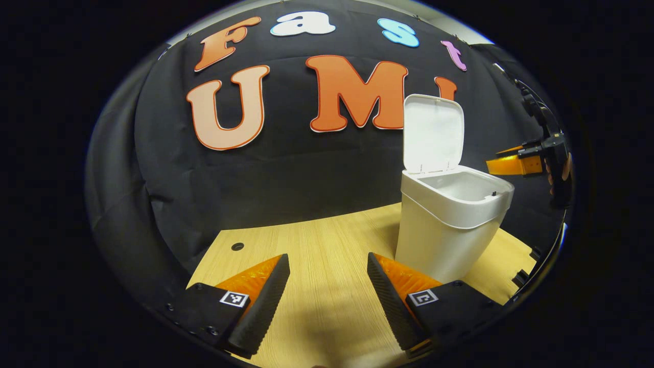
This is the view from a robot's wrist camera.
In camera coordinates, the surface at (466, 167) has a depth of 0.308 metres.
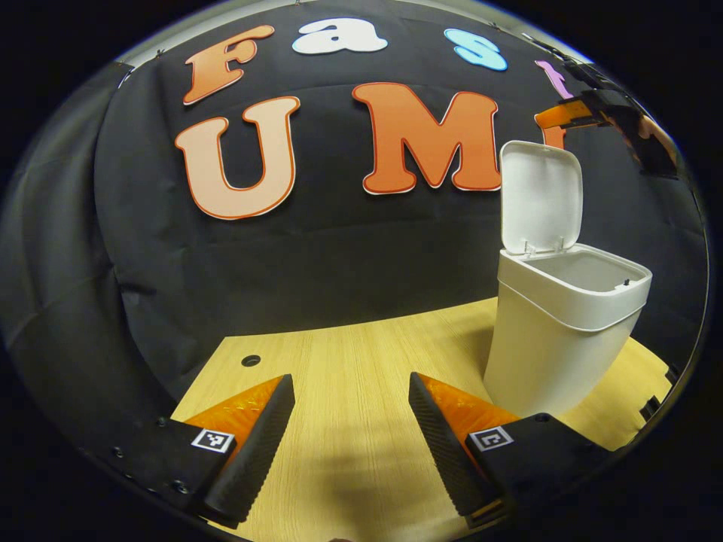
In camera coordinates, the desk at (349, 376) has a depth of 0.463 metres.
